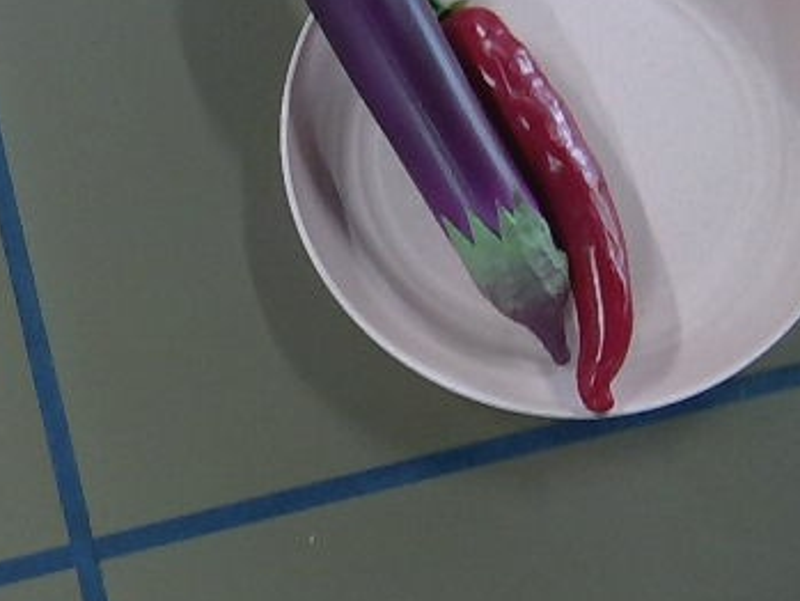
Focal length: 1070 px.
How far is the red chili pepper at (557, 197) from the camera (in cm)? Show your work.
True size ~ 14.9 cm
Edges: (485, 10), (621, 363)
Size in the image = sqrt((621 - 485)**2 + (363 - 10)**2) = 378 px
Distance from the camera = focal length * true size / size in the image = 1070 * 14.9 / 378 = 42.2 cm
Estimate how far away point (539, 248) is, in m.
0.40
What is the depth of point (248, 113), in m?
0.46
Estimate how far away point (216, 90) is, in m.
0.46
